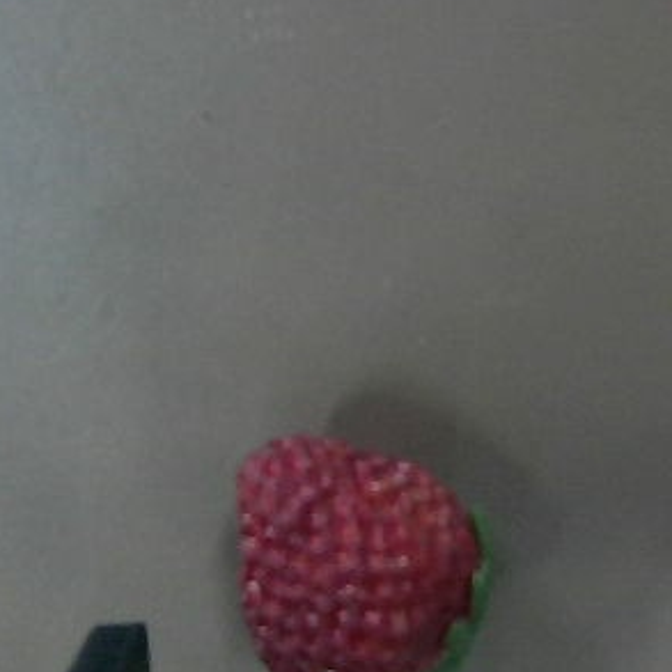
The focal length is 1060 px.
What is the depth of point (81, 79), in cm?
13.6
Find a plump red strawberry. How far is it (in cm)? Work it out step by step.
Position in the image: (361, 549)
Edge pixels: (244, 566), (480, 566)
Apparent span = 480 - 244 = 236 px
Real span ≈ 2.9 cm
Distance = focal length · real span / apparent span = 1060 · 2.9 / 236 = 13.0 cm
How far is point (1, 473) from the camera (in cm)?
15.2
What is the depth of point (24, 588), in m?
0.157
